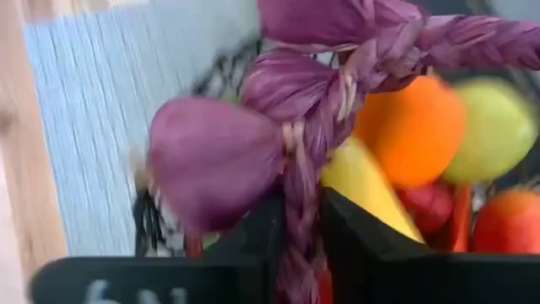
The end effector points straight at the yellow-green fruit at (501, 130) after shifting 13.9 cm right and 0.8 cm up.
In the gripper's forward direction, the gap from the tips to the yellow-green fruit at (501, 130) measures 7.4 cm.
